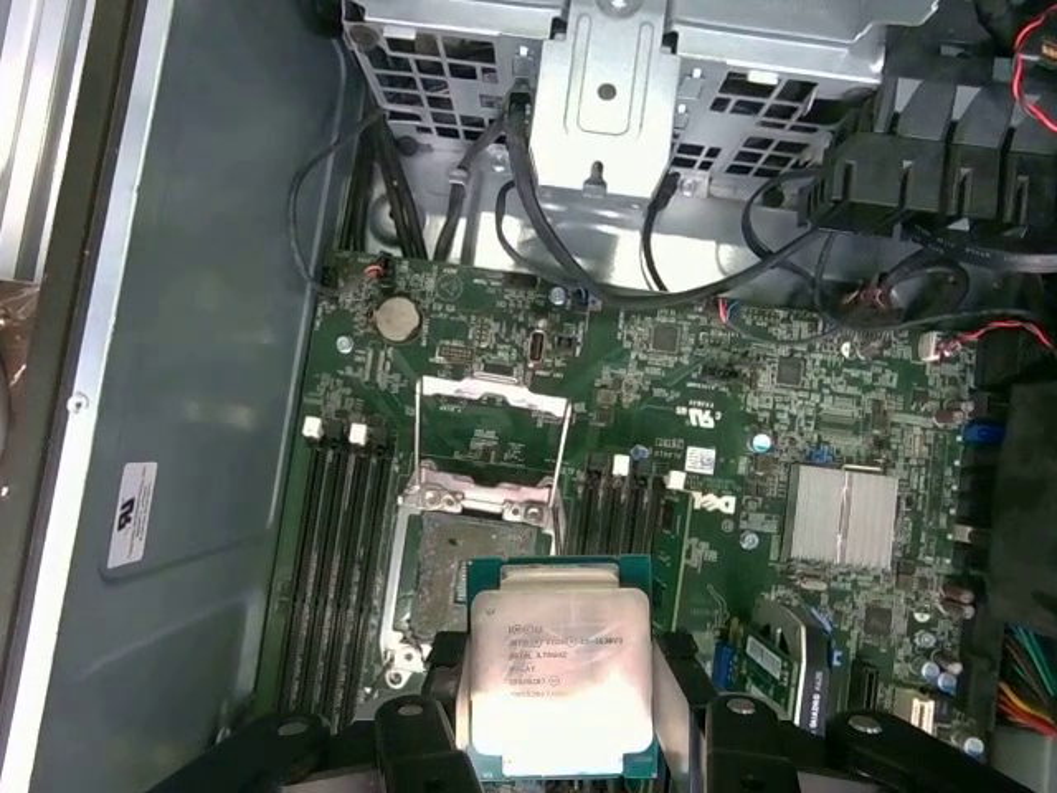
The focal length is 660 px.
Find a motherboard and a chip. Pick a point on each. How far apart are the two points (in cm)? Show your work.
Motherboard: pixel (492, 413), depth ≈ 30.0 cm
Chip: pixel (790, 367), depth ≈ 29.8 cm
Gap in the image plane ≈ 13.7 cm
Depth gap = 30.0 - 29.8 = 0.2 cm
Straight-line distance = √(gap in the image plane² + depth gap²) = √(13.7² + 0.2²) = 13.7 cm
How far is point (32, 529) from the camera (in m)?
0.151
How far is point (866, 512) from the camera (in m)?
0.283
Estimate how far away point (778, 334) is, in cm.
30.0
